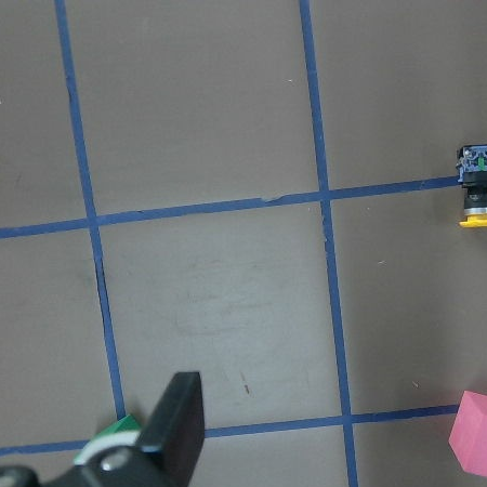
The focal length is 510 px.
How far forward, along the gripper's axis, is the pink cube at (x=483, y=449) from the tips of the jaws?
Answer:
279 millimeters
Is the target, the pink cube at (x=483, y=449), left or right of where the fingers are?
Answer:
Right
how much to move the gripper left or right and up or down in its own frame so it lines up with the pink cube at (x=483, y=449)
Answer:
Right: 137 millimeters / down: 200 millimeters
